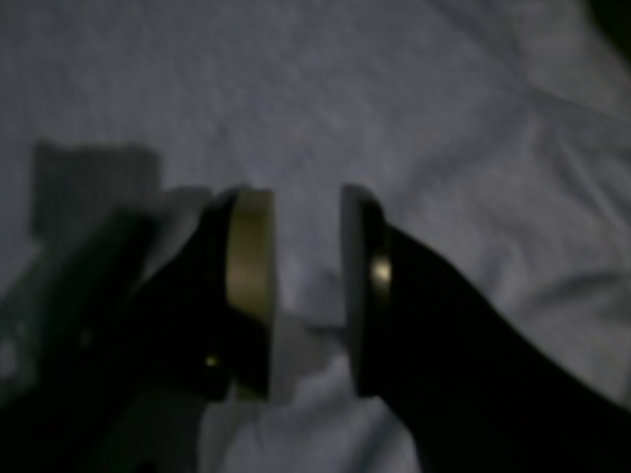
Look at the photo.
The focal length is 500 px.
1. At what distance from the camera does the spot at column 479, row 22 appear? Reply in plain English.
Looks like 0.275 metres.
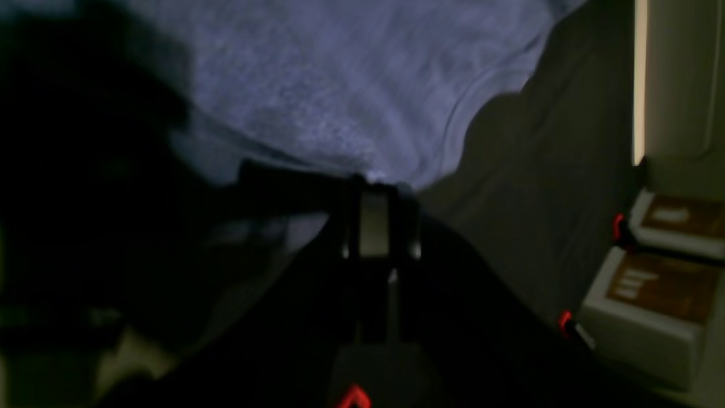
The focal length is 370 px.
2. At what distance from the camera does the spot at column 583, row 129 appear? Reply in plain English.
Looks like 0.484 metres.
